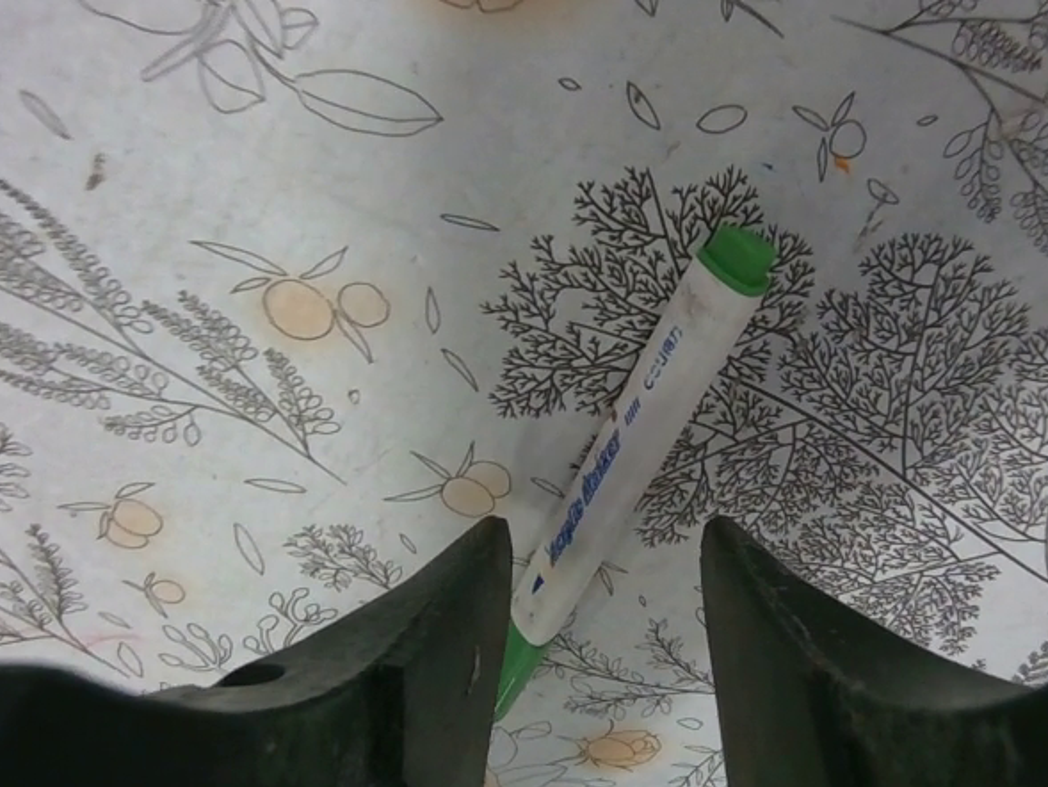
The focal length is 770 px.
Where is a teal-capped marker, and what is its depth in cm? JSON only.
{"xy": [725, 283], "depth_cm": 11.9}
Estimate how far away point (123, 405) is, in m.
0.14
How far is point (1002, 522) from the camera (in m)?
0.17
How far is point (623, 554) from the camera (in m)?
0.16
